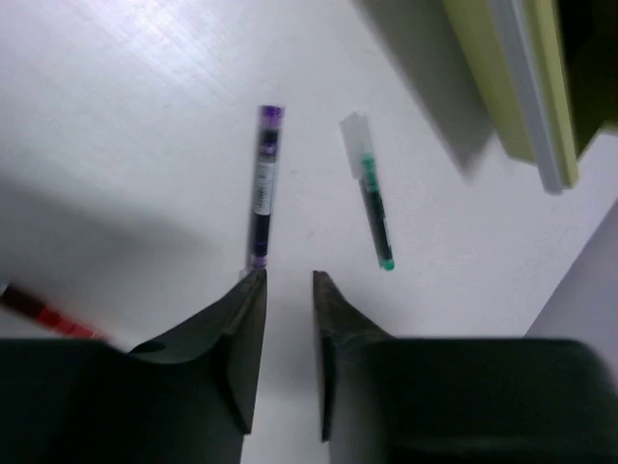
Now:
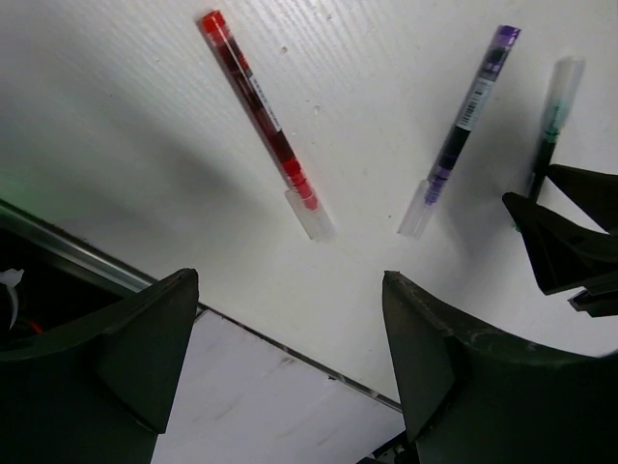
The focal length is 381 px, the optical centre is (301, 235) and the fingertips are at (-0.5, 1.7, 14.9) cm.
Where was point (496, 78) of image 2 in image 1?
[276, 158]
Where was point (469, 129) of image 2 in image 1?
[267, 213]
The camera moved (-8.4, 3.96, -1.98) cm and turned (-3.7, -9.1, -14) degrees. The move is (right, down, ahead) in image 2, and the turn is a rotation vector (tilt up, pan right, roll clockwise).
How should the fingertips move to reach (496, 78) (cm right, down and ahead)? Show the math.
In image 1: (276, 158)
Lens distortion: small
Without the rotation = (276, 158) rotated by (3.7, 9.1, 14) degrees = (359, 135)
Disparity in x = 359 - 496 = -137 px
Pixels from centre = 359 - 301 = 58 px
Depth = (focal length * move right - pixels from centre * move ahead) / disparity = (381 * (-8.4) - 58 * (-1.98)) / (-137) = (-3200.4 - (-114.84)) / (-137) = -3085.56 / (-137) = 22.5 cm
Right of the camera ~ 11.7 cm
Down from the camera ~ -9.4 cm
From the fingertips = (right, down, depth) - fingertips = (11.7, -9.4, 22.5) - (-0.5, 1.7, 14.9) = (12.2, -11.1, 7.6) cm
Between the fingers? no
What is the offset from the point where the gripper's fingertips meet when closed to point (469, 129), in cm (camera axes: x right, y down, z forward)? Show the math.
In image 1: (267, 213)
Lens distortion: small
Without the rotation = (267, 213) rotated by (3.7, 9.1, 14) degrees = (336, 188)
Disparity in x = 336 - 469 = -133 px
Pixels from centre = 336 - 301 = 35 px
Depth = (focal length * move right - pixels from centre * move ahead) / disparity = (381 * (-8.4) - 35 * (-1.98)) / (-133) = (-3200.4 - (-69.3)) / (-133) = -3131.1 / (-133) = 23.5 cm
Right of the camera ~ 10.5 cm
Down from the camera ~ -6.6 cm
From the fingertips = (right, down, depth) - fingertips = (10.5, -6.6, 23.5) - (-0.5, 1.7, 14.9) = (11.0, -8.3, 8.6) cm
Between the fingers? no
